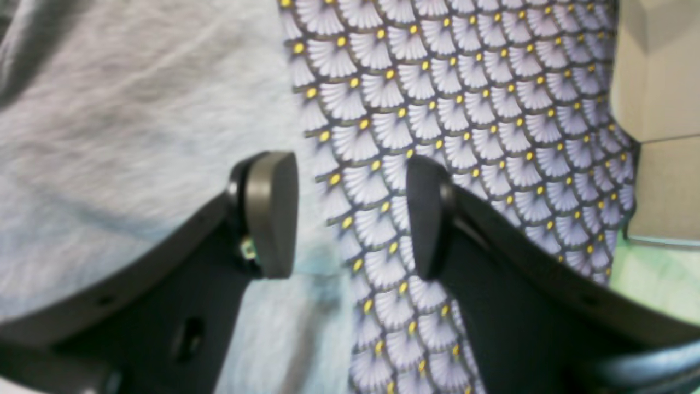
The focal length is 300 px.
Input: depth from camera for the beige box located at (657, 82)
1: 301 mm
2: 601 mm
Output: 1
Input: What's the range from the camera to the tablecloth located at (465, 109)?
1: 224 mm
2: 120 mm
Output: 1
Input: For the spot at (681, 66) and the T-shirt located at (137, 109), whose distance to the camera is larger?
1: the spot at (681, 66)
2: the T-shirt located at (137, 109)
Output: 1
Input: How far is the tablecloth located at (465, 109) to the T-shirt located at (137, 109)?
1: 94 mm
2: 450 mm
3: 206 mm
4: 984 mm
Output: 3
